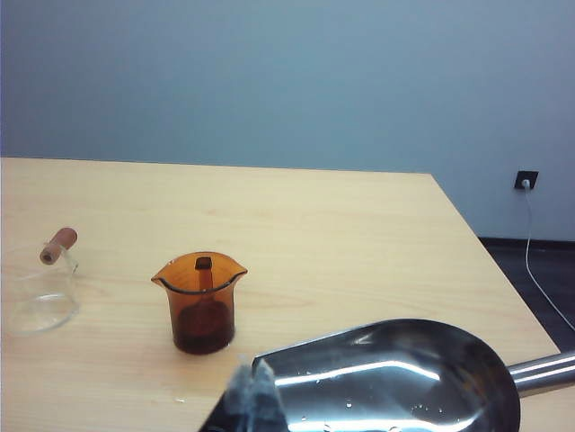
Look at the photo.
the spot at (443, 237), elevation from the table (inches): 0.0
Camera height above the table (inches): 9.5
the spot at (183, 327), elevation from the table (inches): 1.0
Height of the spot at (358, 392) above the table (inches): 0.6
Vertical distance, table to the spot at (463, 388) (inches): 1.3
